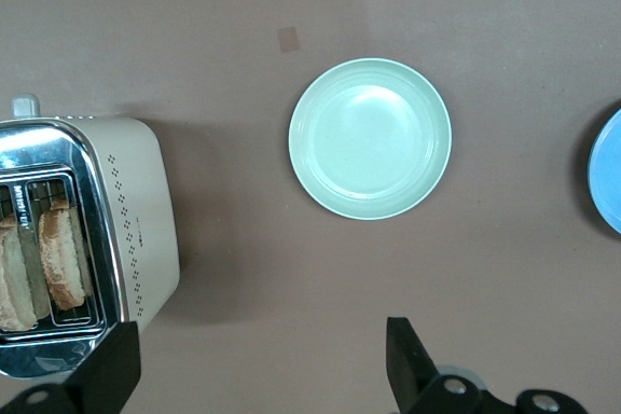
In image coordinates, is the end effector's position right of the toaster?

yes

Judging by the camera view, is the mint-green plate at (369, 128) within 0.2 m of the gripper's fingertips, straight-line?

no

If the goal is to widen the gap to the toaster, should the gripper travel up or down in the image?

down

